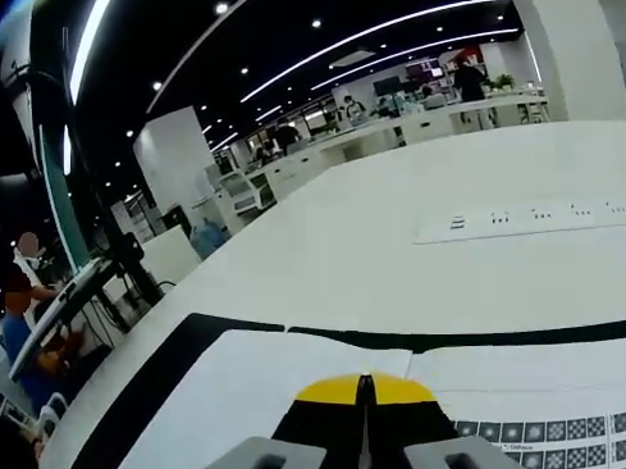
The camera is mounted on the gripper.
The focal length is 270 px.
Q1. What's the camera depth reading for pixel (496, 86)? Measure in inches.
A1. 141.2

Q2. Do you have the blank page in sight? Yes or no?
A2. Yes

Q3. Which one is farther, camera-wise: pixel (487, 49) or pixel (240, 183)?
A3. pixel (487, 49)

